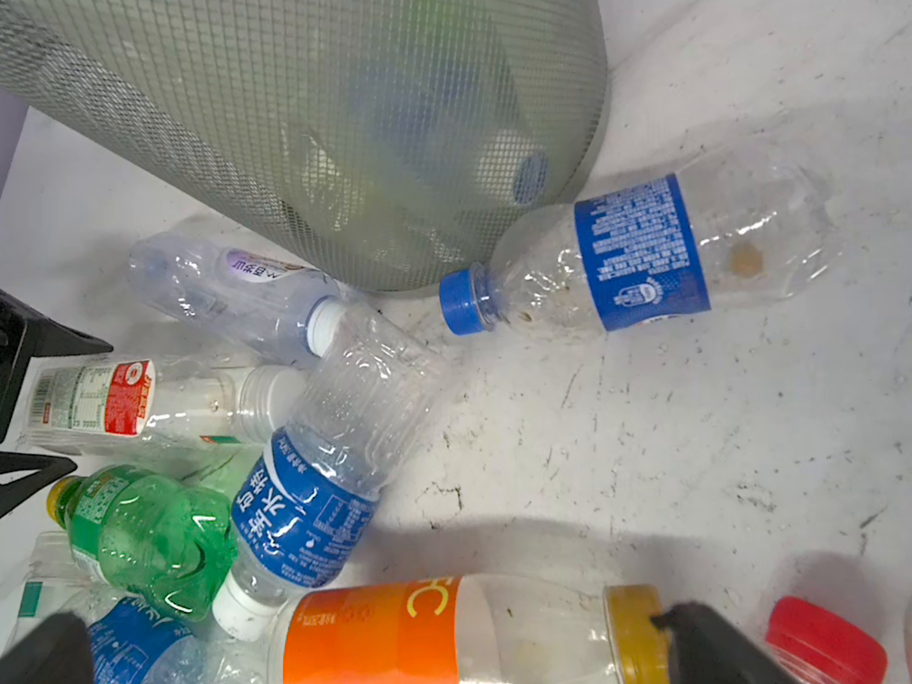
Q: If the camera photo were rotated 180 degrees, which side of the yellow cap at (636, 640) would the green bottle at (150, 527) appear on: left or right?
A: right
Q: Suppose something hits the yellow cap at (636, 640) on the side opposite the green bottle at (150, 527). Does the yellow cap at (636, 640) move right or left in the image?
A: left
